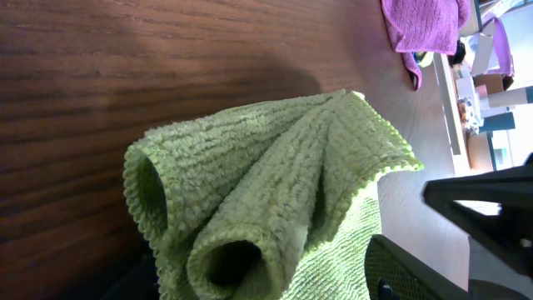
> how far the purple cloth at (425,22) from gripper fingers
16.6 inches, roughly.
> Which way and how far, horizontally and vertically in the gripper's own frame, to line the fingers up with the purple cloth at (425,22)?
Move the gripper 8.8 inches right and 2.7 inches up.
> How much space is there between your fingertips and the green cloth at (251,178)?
About 1.0 inches from the green cloth at (251,178).
